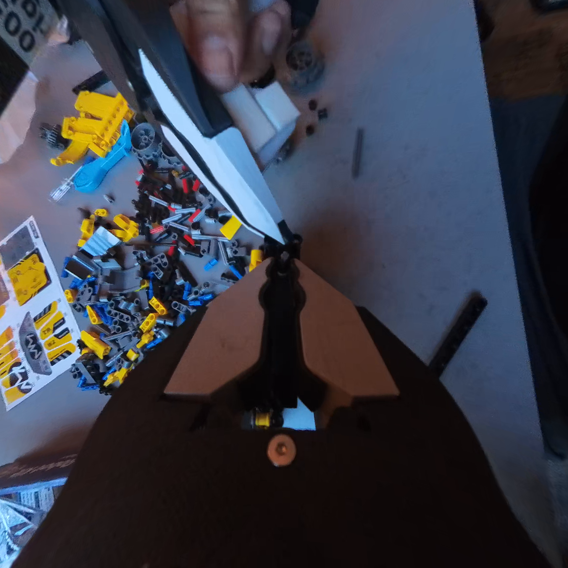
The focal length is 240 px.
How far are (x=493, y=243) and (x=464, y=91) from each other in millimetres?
128

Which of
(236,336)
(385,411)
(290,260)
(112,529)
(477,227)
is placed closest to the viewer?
(112,529)

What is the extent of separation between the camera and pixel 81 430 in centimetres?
24.9

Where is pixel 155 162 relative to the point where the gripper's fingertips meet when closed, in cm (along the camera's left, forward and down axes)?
(13.7, 10.3, -11.5)

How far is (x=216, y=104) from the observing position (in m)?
0.101

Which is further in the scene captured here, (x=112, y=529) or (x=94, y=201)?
(x=94, y=201)

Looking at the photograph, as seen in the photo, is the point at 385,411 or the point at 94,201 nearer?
the point at 385,411

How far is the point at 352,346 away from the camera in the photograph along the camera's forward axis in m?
0.078

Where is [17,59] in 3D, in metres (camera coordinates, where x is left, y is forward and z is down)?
(0.125, 0.112, -0.106)

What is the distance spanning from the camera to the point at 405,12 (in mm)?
212

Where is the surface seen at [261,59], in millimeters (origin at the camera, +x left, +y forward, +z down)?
(11, 119, -112)

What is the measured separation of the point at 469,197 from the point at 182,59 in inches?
8.31

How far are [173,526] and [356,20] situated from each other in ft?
1.145

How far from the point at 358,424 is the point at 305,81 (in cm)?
27.4

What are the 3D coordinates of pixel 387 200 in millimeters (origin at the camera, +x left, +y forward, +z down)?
(-88, 203, -71)

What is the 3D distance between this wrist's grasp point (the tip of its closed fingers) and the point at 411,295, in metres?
0.114

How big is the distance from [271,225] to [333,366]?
0.088 m

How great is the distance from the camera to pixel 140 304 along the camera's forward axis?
9.39 inches

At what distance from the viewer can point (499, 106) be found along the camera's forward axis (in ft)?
0.895

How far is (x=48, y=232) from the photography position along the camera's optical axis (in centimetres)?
28.3

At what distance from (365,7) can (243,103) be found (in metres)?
0.218

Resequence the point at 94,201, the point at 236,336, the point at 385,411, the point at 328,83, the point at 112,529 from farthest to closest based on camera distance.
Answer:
the point at 94,201
the point at 328,83
the point at 236,336
the point at 385,411
the point at 112,529

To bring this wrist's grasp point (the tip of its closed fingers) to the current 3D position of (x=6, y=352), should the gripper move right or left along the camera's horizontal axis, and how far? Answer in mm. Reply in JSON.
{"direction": "left", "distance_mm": 326}

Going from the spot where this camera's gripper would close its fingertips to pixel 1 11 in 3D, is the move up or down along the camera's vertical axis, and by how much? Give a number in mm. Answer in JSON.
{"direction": "up", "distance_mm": 99}

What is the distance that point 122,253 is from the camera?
257 millimetres

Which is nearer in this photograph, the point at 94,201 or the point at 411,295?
the point at 411,295

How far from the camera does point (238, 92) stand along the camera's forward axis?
0.116 meters
